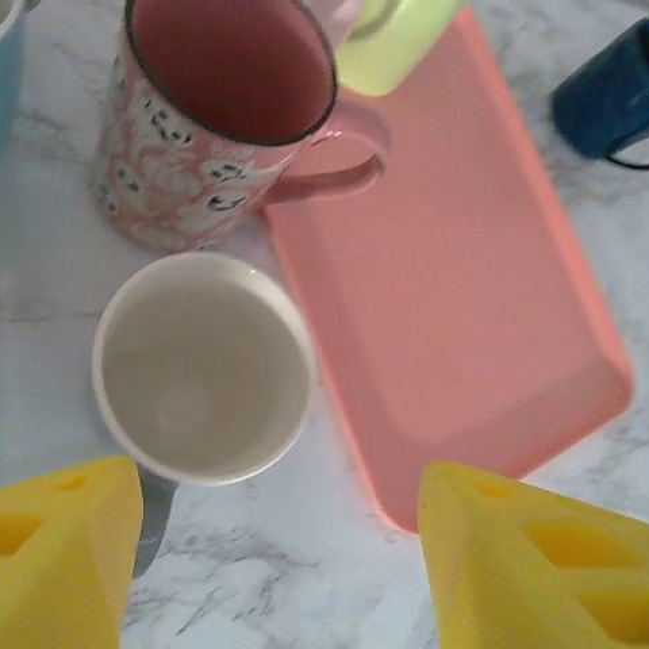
Question: Do you agree or disagree: the gripper isn't to the right of the white mug at x=204, y=368 in the wrist camera image.
A: disagree
B: agree
Answer: A

Question: Would you agree or disagree with calling it a mistake to say the white mug at x=204, y=368 is left of the gripper from the camera's view?
A: agree
B: disagree
Answer: B

